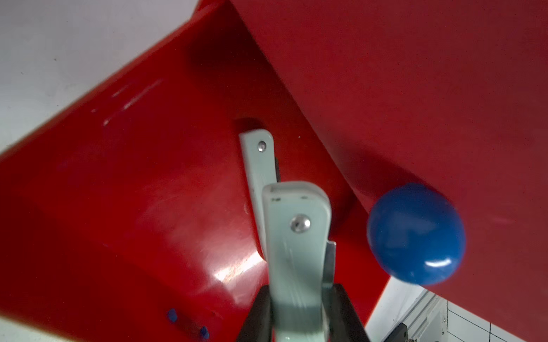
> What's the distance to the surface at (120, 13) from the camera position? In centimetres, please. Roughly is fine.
18
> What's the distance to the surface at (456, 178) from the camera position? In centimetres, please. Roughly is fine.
7
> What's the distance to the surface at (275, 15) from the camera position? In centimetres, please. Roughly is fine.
7
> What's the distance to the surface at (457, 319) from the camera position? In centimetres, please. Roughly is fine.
57
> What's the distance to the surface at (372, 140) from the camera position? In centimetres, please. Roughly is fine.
8
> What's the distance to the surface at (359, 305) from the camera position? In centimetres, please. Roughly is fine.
17
